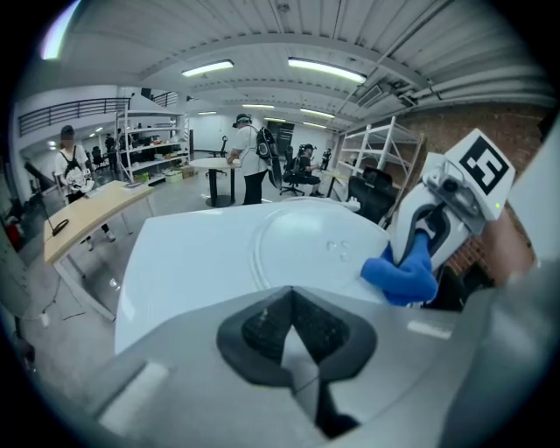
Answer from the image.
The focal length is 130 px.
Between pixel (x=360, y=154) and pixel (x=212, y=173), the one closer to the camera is pixel (x=212, y=173).
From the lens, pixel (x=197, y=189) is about 2.70 metres away.
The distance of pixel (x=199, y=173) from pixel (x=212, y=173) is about 2.57 metres.
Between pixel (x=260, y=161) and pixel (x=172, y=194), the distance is 2.25 metres.
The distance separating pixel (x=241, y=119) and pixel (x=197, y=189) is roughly 2.06 metres.
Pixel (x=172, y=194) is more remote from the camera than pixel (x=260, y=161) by 0.71 metres.
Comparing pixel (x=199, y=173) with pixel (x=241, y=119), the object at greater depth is pixel (x=199, y=173).
